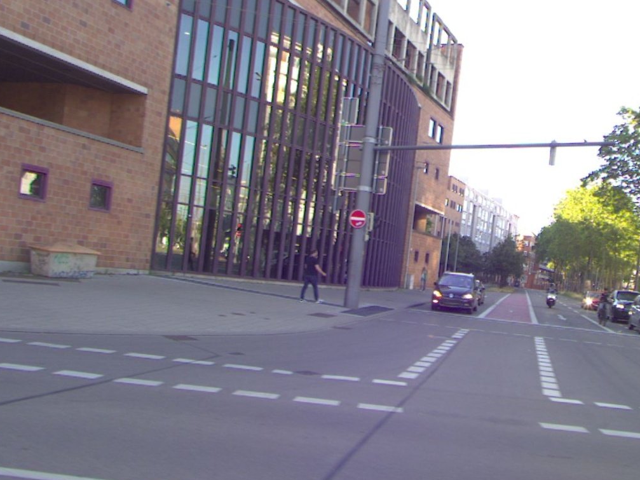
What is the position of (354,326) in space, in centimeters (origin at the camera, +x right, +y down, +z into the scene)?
(100, 233, 1747)

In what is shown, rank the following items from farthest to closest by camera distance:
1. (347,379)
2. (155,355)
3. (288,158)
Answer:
(288,158) → (155,355) → (347,379)

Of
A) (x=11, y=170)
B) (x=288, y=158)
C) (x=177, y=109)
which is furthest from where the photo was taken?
(x=288, y=158)

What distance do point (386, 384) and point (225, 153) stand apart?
19.2 metres

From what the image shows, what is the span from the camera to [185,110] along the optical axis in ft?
85.2

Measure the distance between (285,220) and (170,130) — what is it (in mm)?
6062

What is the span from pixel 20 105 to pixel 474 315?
1936 centimetres

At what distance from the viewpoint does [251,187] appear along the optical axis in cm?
2738

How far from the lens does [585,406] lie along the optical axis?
8159 millimetres

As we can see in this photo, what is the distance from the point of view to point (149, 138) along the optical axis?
2444cm

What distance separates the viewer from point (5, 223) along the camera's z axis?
789 inches

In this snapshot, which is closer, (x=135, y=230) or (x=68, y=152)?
(x=68, y=152)

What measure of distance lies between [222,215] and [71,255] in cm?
756

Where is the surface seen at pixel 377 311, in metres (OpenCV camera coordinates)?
(2.20, 2.57, 23.45)

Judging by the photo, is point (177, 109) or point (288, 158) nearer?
point (177, 109)

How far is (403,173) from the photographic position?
124 feet

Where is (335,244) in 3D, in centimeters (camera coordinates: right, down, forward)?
(86, 23, 3113)

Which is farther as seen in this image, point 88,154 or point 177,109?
point 177,109

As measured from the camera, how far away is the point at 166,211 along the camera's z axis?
28.5 meters

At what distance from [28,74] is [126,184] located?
443 cm

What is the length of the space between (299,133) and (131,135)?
7.50 metres

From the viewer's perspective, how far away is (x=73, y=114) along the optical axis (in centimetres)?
2458

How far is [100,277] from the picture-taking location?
22.9 meters
